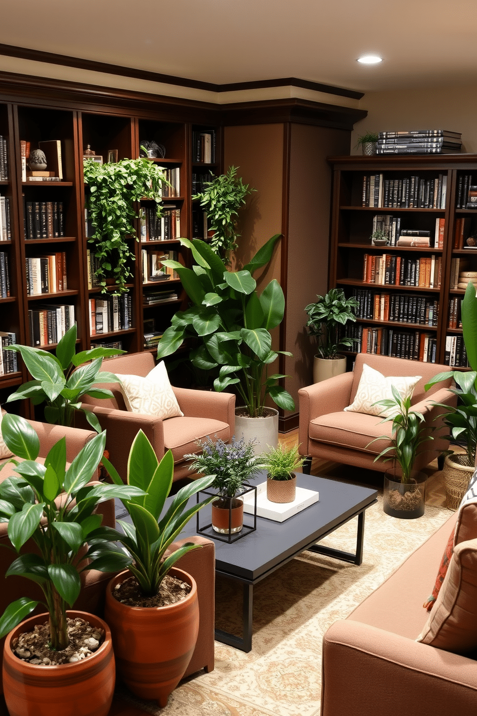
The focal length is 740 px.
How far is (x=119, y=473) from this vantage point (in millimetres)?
4087

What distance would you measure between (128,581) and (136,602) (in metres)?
0.14

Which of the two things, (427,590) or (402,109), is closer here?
(427,590)

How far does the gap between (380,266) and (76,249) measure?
2.33 m

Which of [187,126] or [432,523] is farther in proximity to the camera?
[187,126]

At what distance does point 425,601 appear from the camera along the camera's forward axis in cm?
236

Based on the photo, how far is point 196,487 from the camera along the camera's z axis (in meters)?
2.48

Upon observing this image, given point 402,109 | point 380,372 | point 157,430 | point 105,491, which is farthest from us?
point 402,109

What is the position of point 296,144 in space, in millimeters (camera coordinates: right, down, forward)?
(414, -1522, 5287)

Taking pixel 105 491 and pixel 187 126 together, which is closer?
pixel 105 491

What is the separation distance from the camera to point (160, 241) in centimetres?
517

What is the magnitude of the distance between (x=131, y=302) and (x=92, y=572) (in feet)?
9.24

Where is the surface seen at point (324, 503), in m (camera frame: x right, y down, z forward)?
(0.40, 0.68, 3.46)

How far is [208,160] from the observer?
556 centimetres

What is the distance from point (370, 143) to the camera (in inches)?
216

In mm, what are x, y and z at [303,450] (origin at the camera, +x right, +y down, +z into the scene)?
(399, 566, 4551)

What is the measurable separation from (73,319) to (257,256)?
1.44 metres

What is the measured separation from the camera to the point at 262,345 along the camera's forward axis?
15.3 feet

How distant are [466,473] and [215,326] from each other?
70.2 inches

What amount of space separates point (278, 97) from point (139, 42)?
1.44 meters

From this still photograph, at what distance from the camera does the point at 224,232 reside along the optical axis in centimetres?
543

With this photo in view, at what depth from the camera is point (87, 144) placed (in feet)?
16.0

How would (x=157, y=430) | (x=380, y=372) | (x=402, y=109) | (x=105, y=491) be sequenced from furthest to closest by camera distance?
(x=402, y=109), (x=380, y=372), (x=157, y=430), (x=105, y=491)
